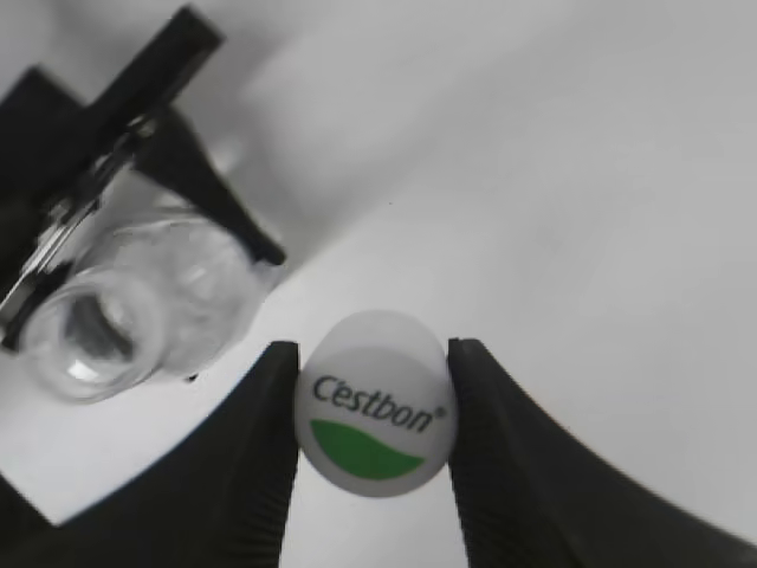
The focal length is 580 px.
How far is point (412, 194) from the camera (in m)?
0.315
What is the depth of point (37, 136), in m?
0.199
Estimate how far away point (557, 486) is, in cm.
7.0
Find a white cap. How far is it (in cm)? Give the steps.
Position in the image: (376, 404)
Edges: (295, 404), (455, 404)
Size in the image = 455 − 295 = 160 px
Actual size ≈ 2.9 cm
Depth = focal length × actual size / size in the image = 580 × 2.9 / 160 = 10.5 cm
